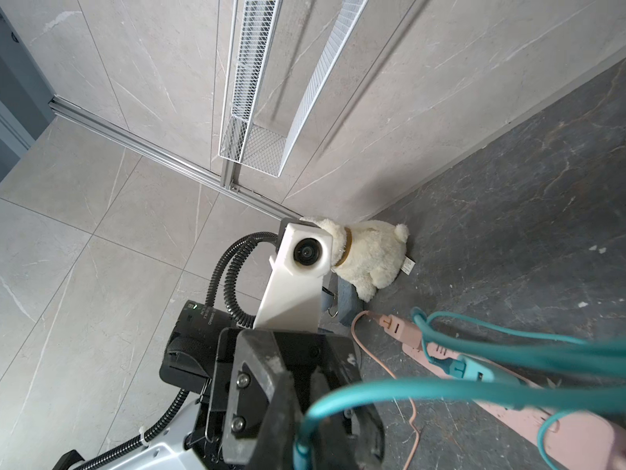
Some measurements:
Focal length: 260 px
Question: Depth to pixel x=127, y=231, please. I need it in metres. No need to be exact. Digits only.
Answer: 0.78

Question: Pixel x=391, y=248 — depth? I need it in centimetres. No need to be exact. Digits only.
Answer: 49

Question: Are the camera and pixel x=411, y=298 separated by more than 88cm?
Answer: no

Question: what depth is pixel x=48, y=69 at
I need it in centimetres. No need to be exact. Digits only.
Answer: 70

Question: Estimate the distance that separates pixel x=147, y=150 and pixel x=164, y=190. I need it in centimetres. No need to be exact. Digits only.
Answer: 13

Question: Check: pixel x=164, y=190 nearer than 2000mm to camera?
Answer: yes

